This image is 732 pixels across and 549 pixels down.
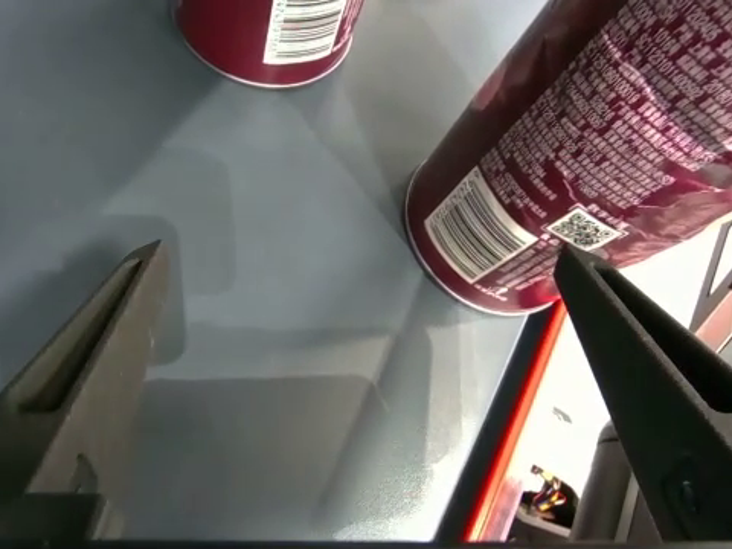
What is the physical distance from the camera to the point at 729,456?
0.256 feet

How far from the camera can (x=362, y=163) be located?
16.6cm

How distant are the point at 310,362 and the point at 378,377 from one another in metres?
0.02

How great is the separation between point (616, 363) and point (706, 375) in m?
0.01

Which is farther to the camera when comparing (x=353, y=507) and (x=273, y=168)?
(x=273, y=168)

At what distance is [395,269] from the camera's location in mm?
156

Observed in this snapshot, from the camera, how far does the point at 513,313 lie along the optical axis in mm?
168

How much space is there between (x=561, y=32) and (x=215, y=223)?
0.10 m

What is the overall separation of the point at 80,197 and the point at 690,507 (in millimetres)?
155

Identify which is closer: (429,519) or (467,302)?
(429,519)

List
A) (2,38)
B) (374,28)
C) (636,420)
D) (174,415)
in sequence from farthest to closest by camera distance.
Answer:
(374,28)
(2,38)
(174,415)
(636,420)

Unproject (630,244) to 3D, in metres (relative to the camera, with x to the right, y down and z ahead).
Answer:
(0.062, -0.007, 0.123)

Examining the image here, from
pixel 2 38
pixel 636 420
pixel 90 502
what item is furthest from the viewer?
pixel 2 38

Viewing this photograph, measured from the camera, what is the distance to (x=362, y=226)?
15.8 centimetres

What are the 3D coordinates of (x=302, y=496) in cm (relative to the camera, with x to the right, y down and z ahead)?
(-1.6, 5.7, 12.5)

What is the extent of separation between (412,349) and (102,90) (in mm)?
123

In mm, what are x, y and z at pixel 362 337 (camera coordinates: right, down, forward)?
(-1, 19, 145)

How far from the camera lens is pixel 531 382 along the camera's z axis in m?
0.17

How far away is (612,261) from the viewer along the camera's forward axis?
0.435 feet

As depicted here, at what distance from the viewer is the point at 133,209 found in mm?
138

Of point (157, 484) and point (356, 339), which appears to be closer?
point (157, 484)

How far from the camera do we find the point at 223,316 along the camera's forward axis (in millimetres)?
135

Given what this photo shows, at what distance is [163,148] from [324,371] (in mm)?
82
